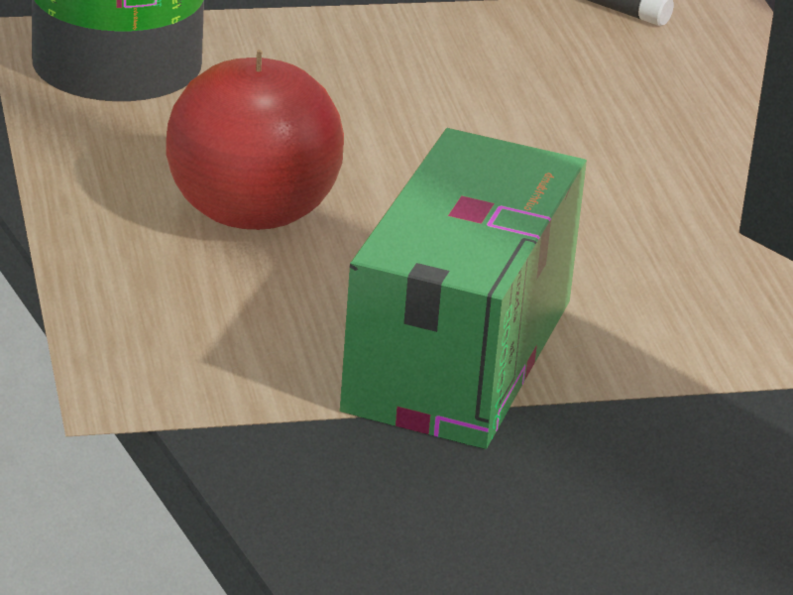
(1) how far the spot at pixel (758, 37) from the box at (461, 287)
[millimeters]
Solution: 439 mm
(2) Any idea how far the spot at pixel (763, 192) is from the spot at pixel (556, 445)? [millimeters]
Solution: 138 mm
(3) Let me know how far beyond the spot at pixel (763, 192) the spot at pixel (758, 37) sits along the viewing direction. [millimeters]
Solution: 352 mm
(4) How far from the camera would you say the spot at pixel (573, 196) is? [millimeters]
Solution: 1222 mm
